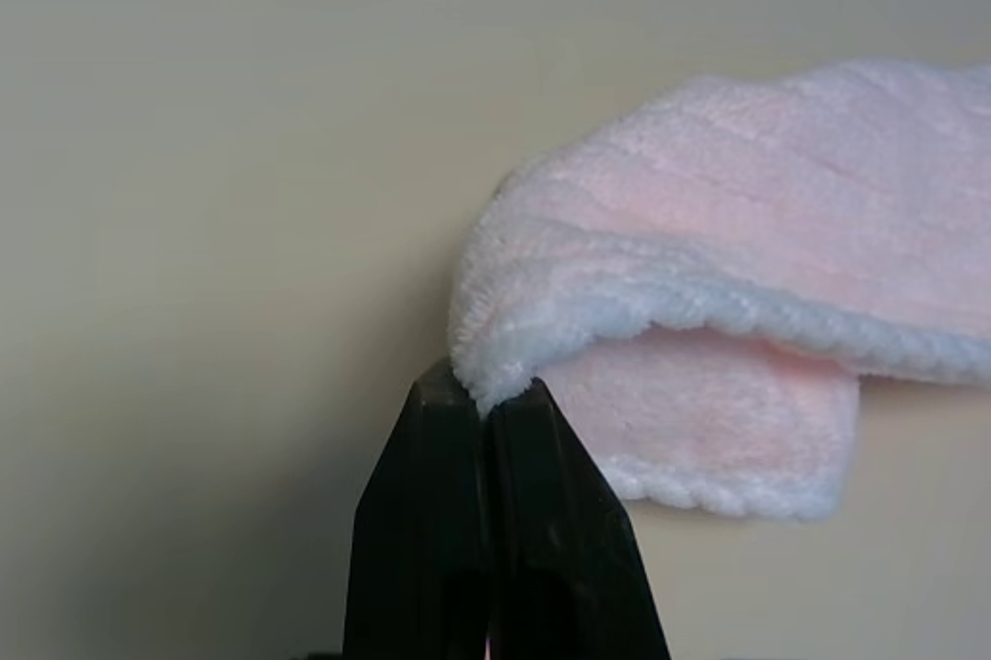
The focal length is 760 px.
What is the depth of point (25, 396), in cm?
16.0
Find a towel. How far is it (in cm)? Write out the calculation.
Position in the image: (754, 243)
Endpoints: (730, 81), (730, 513)
Apparent size = 513 - 81 = 432 px
True size: about 8.0 cm
Depth = focal length * true size / apparent size = 760 * 8.0 / 432 = 14.1 cm
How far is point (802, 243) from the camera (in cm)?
14.2
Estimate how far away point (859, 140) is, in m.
0.150
